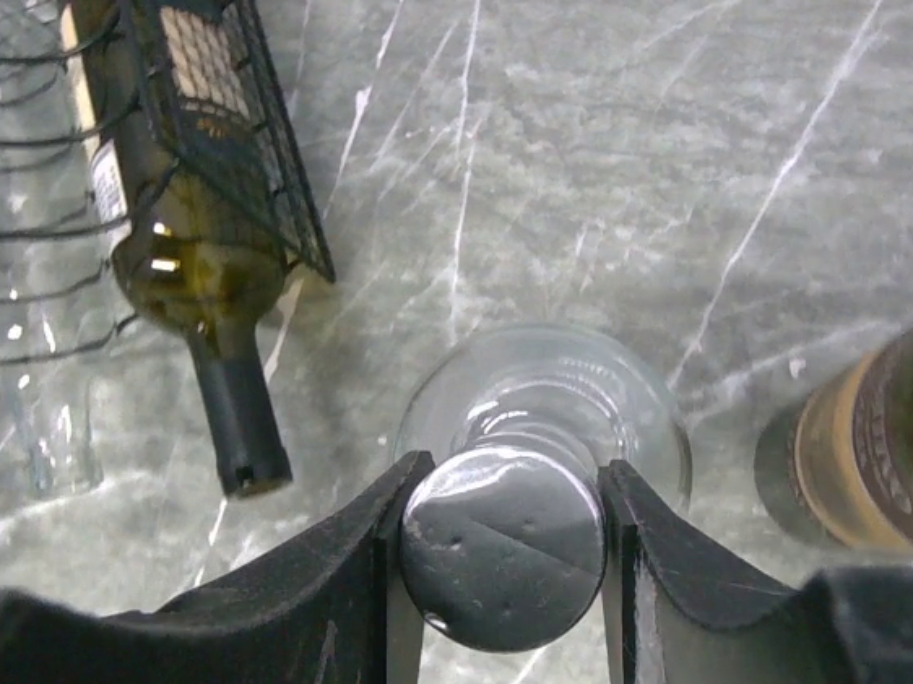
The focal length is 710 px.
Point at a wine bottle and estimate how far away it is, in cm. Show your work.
Position in the image: (197, 255)
Endpoints: (111, 258), (257, 226)
Apparent span = sqrt((257 - 111)^2 + (258 - 226)^2) = 149 px
Real span: about 6.3 cm
Depth = focal length * real span / apparent span = 710 * 6.3 / 149 = 30.0 cm
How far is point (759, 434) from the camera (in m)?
0.34
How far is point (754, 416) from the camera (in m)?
0.34
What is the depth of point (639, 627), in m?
0.08
